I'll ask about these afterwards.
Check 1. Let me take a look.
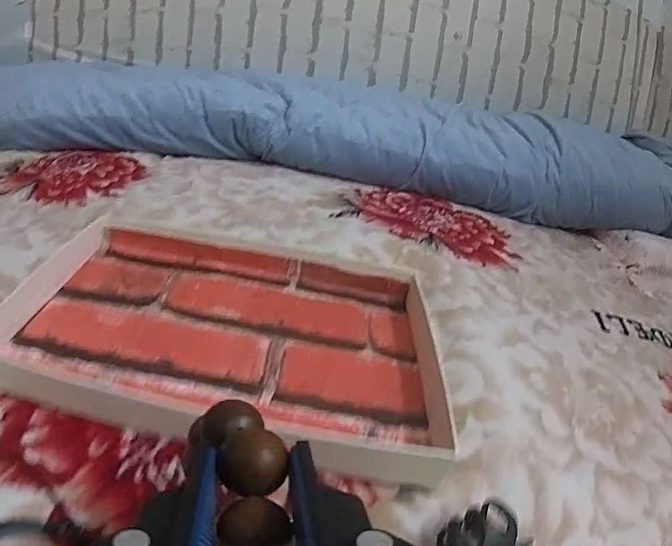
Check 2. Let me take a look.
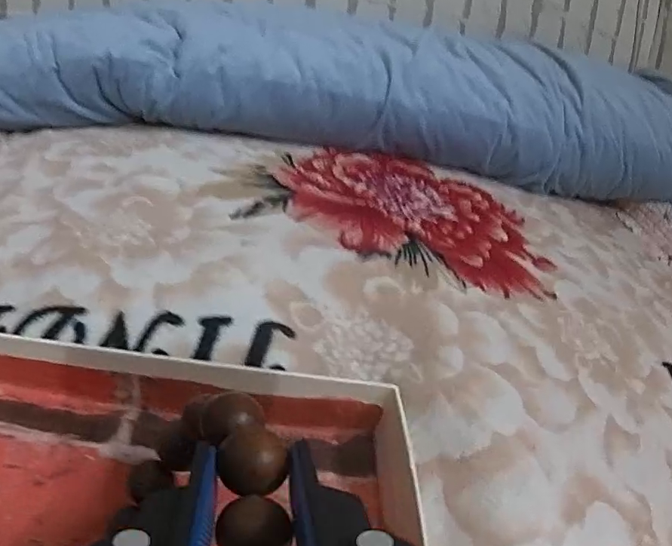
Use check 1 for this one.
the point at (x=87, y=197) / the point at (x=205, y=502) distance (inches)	24.2
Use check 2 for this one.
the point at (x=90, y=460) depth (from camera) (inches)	6.5
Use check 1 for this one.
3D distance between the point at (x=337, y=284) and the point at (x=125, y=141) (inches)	21.5
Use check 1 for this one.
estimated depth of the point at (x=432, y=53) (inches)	44.3
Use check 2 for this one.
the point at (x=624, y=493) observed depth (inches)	8.1
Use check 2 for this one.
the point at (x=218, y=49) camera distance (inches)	19.4
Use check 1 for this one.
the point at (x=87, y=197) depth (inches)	22.9
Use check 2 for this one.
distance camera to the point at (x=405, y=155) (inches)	21.6
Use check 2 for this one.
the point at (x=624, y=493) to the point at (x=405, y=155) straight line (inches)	17.2
